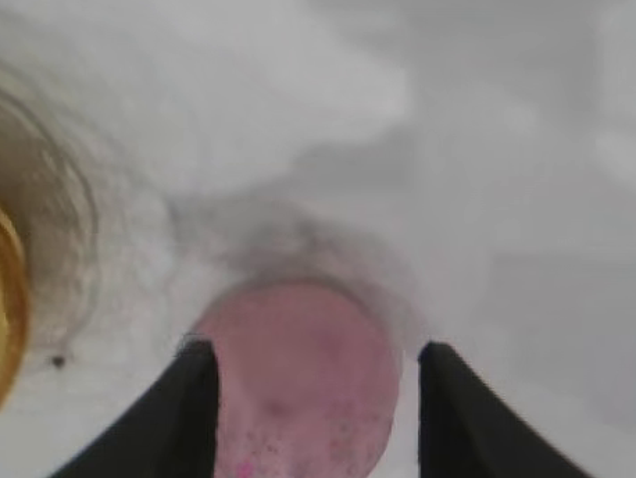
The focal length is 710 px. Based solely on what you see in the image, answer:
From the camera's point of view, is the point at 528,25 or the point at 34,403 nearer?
the point at 528,25

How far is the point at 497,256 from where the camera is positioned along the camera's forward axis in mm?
192

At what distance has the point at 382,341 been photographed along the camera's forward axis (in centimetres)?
19.7

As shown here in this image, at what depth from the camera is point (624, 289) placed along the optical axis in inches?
7.36

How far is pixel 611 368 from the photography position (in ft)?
0.637

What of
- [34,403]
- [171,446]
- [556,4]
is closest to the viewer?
[171,446]

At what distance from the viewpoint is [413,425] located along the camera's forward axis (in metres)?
0.212

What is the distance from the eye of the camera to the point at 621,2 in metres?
0.171

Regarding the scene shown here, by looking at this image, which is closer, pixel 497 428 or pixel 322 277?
pixel 497 428

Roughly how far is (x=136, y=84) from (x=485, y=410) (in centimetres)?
14.4

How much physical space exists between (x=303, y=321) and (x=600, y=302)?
79 millimetres

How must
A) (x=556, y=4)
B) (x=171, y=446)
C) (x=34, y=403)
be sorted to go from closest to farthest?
(x=171, y=446), (x=556, y=4), (x=34, y=403)

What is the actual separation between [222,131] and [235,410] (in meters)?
0.077

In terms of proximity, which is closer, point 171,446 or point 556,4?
point 171,446

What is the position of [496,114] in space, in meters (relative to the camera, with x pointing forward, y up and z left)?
(0.183, 0.032, -0.046)

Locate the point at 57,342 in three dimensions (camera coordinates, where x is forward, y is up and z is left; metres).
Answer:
(0.230, -0.033, 0.083)

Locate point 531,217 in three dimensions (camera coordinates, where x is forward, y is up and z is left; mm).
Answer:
(187, 6, -56)

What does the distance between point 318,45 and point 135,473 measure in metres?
0.134

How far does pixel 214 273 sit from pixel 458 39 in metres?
0.096

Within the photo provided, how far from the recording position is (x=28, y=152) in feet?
0.702

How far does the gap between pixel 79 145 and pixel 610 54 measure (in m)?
0.147

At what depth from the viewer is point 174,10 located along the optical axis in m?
0.195

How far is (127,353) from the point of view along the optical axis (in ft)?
0.740
